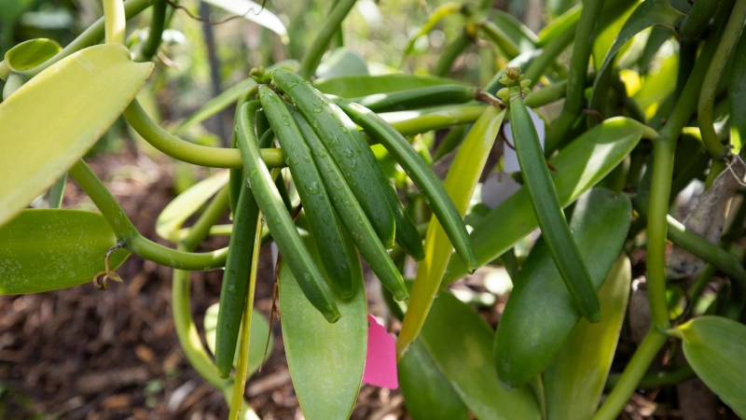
[request] Please report the distance between the lens and the curled tendril at pixel [107, 273]. [cm]
[reply] 46.5
[request] Between the green leaf at pixel [435, 231] and the surface at [339, 346], which is at greater depth?
[reply] green leaf at pixel [435, 231]
[request] Out of the green vanilla bean pod at pixel [549, 204] and the surface at [419, 105], which is closer in?
[reply] green vanilla bean pod at pixel [549, 204]
